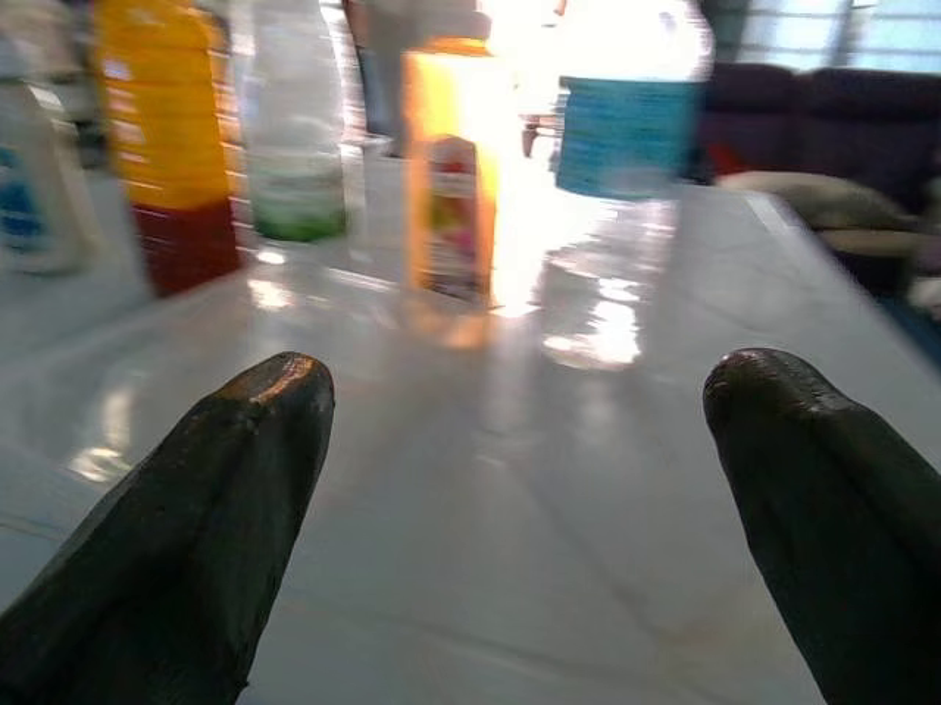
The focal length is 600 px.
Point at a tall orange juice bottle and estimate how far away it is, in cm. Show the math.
Pixel: (171, 132)
Edges: (111, 151), (224, 139)
Span in the image = √((224 - 111)² + (151 - 139)²) = 114 px
True span ≈ 6.4 cm
Depth = focal length · true span / span in the image = 600 · 6.4 / 114 = 33.7 cm
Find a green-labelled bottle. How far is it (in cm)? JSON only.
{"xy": [293, 141], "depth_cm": 31.8}
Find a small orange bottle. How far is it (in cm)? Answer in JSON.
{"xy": [453, 171], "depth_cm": 30.0}
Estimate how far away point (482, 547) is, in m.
0.20
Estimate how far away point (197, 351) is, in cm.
31.1
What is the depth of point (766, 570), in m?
0.08
